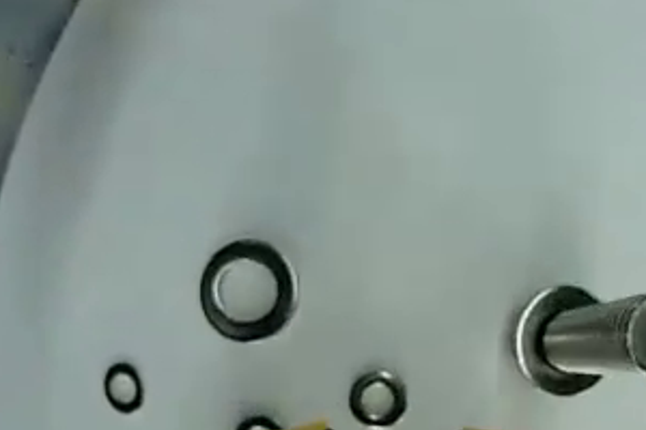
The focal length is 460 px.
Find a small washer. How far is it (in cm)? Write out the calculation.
Location: (382, 383)
Edge pixels: (349, 399), (405, 399)
Size in pixels = 405 - 349 = 56 px
Physical size ~ 1.8 cm
Distance from the camera = focal length * physical size / size in pixels = 460 * 1.8 / 56 = 14.8 cm
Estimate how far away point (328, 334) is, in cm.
14.8
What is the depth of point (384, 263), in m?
0.153
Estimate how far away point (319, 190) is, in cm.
16.0
